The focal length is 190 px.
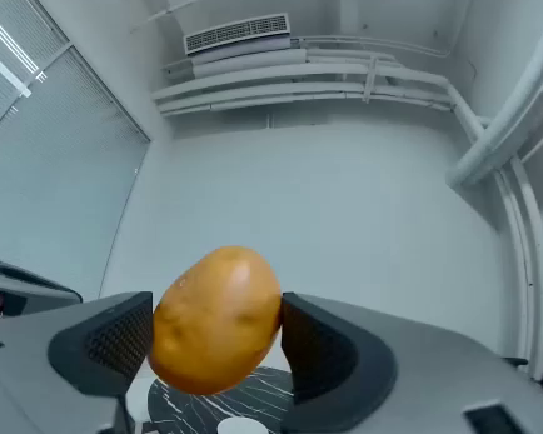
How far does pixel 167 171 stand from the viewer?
1668mm

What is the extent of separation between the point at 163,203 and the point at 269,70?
1.500 m

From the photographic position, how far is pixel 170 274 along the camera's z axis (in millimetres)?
1292

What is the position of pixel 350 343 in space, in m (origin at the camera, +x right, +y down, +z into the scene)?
(0.031, 0.045, 0.064)

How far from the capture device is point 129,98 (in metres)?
1.138

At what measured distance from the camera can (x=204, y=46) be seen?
113.1 cm

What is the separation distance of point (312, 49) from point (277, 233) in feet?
5.266

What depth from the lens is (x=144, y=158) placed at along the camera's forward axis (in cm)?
142.2

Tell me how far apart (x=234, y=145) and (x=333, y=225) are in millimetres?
1140

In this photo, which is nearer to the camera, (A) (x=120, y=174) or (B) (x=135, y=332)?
(B) (x=135, y=332)

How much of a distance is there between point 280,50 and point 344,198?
4.244 ft

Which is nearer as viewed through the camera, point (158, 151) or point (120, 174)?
point (120, 174)

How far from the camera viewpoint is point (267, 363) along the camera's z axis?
40.85 inches

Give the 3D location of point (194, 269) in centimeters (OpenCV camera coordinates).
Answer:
(-4.4, 3.2, 10.3)

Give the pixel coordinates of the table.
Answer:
(184, 402)

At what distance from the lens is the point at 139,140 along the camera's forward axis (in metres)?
1.338

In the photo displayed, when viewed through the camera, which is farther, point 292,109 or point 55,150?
point 292,109

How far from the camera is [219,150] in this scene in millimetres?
1720
